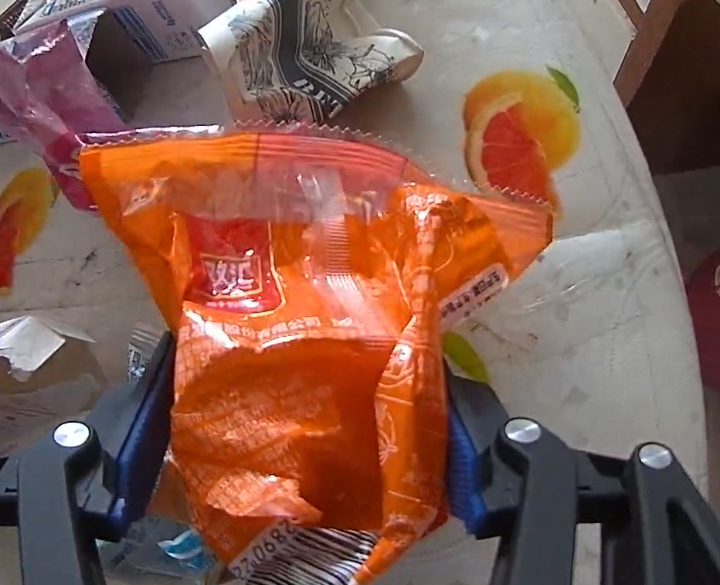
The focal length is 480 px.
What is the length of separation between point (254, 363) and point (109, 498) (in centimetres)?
3.5

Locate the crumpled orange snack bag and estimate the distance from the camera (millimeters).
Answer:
(301, 292), 90 millimeters

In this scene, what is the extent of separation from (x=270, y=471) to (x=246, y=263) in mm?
41

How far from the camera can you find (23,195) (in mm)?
202

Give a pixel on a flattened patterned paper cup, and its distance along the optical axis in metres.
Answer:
[309,45], 0.172 metres

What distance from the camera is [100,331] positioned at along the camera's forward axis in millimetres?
179

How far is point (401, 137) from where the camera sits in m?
0.183

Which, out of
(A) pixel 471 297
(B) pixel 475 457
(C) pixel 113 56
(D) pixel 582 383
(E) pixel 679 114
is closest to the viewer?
(B) pixel 475 457

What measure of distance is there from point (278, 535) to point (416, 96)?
17.2 cm

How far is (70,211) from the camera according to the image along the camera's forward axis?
19.5 centimetres

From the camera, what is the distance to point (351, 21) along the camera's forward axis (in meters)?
0.190

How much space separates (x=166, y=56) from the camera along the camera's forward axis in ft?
0.665

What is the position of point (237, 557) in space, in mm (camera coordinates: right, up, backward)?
(-20, -49, -75)

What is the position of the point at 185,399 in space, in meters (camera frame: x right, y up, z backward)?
(-0.030, -0.020, -0.079)

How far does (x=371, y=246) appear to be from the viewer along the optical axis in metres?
0.097

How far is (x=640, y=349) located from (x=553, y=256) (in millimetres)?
49

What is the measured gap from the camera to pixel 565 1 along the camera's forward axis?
191 millimetres

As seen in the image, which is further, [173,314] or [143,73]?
[143,73]

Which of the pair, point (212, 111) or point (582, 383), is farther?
point (212, 111)
